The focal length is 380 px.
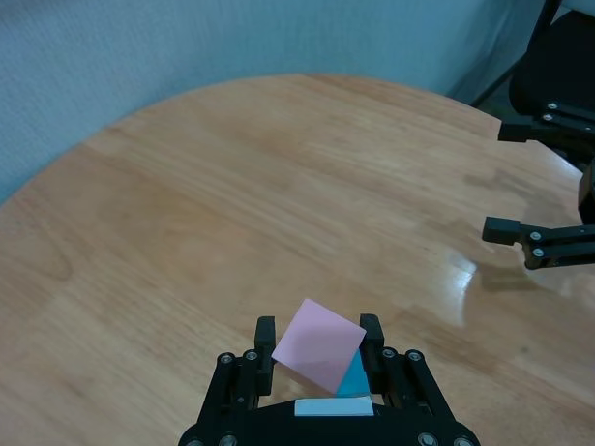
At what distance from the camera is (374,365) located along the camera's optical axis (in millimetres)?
148

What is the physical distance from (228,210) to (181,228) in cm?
4.3

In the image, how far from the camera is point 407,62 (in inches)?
31.86

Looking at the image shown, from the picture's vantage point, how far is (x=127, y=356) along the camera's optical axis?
268 mm

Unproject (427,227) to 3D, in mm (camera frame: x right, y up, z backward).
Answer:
(107, -4, -315)

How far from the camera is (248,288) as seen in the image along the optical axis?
292mm

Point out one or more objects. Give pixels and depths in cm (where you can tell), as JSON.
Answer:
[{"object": "blue block", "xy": [355, 379]}, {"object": "dark chair", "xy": [559, 57], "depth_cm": 90.4}, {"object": "pink block", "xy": [319, 344], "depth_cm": 15.8}]

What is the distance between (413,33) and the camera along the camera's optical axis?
75.1 cm

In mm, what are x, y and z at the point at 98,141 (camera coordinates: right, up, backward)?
(-201, 82, -379)

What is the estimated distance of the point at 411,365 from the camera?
143 mm

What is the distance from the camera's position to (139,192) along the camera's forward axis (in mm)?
344

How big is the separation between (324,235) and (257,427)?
22.2cm

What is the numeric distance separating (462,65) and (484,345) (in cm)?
102.4

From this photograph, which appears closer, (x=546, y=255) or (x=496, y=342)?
(x=546, y=255)

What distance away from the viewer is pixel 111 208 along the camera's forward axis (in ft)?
1.102

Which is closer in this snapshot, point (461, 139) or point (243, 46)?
point (461, 139)

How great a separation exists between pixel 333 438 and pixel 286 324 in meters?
0.184
